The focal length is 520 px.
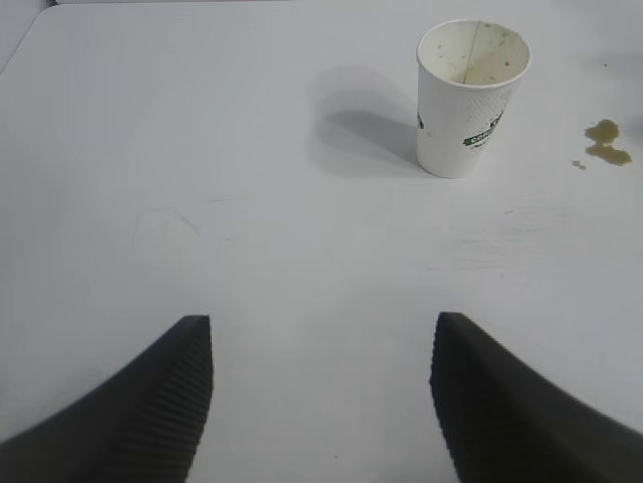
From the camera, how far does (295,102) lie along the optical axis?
55.6 cm

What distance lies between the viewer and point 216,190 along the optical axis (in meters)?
0.483

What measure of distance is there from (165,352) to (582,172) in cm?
48.1

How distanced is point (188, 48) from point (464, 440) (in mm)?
602

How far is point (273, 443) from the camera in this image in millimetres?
348

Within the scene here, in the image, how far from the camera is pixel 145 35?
0.632 meters

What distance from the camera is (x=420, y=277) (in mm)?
424

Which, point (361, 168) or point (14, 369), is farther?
point (361, 168)

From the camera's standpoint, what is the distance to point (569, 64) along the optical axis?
58.6 cm

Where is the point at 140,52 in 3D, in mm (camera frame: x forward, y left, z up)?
(612, 220, 205)

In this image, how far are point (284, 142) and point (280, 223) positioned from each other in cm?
10.2

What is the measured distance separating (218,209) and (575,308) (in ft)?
1.010

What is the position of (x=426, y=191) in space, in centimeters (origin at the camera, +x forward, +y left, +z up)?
(47.9, -9.1, 3.3)

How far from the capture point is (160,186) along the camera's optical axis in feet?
1.596

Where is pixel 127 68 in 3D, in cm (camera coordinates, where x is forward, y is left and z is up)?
(59.3, 22.8, 18.1)

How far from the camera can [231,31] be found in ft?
2.081

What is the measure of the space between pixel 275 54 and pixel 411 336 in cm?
37.6

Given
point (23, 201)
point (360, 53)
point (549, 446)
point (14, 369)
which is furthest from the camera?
point (360, 53)

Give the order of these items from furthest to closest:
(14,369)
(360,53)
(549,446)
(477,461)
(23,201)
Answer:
(360,53) > (23,201) > (14,369) > (477,461) > (549,446)

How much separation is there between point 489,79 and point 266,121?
0.728ft

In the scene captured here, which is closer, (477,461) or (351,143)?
(477,461)

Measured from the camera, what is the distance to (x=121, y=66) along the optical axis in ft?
1.956

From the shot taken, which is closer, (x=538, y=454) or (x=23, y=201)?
(x=538, y=454)
